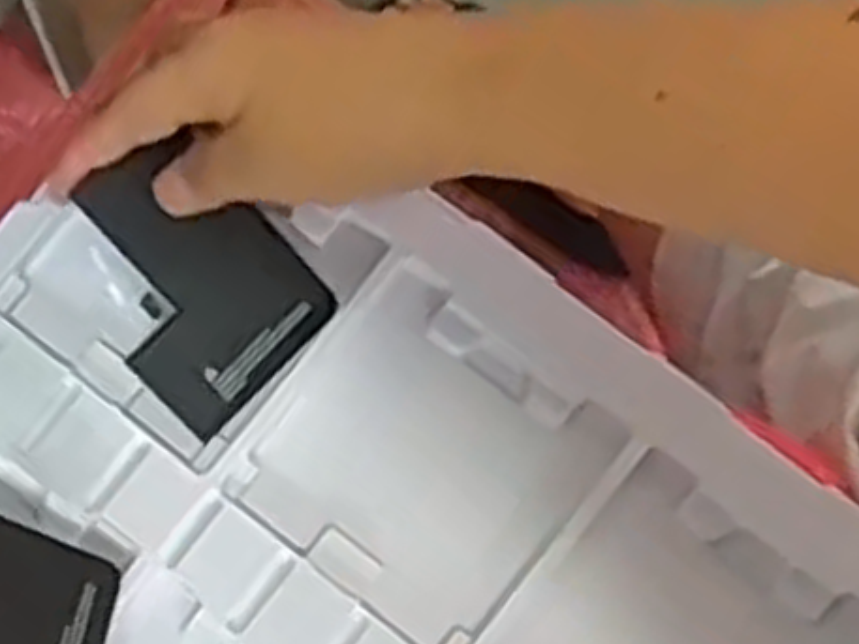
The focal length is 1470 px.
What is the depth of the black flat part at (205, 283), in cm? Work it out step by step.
Endpoints: (85, 177), (274, 377)
Physical span ~ 8.9 cm
Span in pixels = sqrt((274 - 85)**2 + (377 - 177)**2) = 275 px
Distance = focal length * physical span / span in pixels = 1470 * 8.9 / 275 = 47.6 cm
